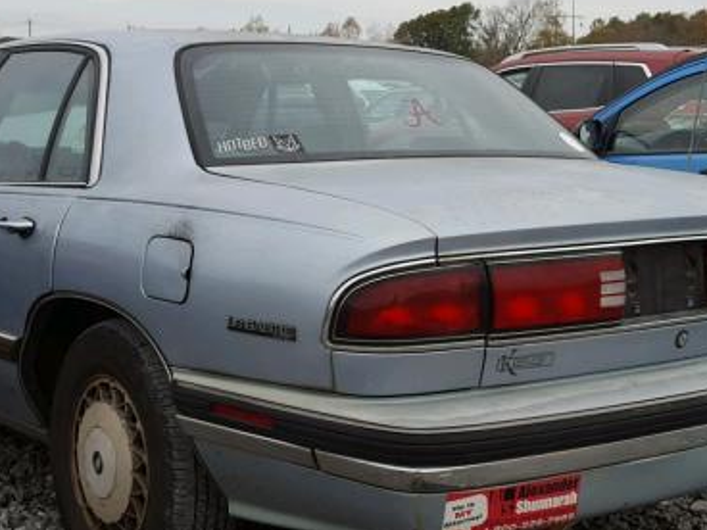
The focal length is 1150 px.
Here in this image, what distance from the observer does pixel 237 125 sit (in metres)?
2.97

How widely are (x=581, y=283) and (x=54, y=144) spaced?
161 centimetres

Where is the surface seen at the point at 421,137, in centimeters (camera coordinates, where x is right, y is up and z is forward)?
(19, 36, 324)

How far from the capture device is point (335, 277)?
2287mm

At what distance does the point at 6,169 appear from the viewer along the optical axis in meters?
3.47

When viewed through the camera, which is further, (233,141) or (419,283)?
(233,141)

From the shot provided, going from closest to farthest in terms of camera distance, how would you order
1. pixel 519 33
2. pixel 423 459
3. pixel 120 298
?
pixel 423 459 → pixel 120 298 → pixel 519 33

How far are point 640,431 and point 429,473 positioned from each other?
1.65 feet

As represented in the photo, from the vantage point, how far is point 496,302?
2.35m

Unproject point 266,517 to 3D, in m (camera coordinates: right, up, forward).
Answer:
(-0.19, -0.54, 2.50)

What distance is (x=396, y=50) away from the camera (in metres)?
3.73

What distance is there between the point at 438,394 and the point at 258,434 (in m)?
0.39

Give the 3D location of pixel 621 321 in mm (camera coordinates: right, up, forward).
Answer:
(592, -124, 2548)

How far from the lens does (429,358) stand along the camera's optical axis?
2.32 meters

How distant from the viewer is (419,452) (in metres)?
2.22

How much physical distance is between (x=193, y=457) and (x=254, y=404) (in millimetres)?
311

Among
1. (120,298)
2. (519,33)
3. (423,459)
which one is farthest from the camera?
(519,33)

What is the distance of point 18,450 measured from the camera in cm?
411

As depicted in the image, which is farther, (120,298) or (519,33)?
(519,33)

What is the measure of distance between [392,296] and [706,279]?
2.87 ft

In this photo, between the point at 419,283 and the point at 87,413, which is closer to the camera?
the point at 419,283

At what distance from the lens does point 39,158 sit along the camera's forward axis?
130 inches

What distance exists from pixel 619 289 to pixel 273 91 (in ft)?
3.73
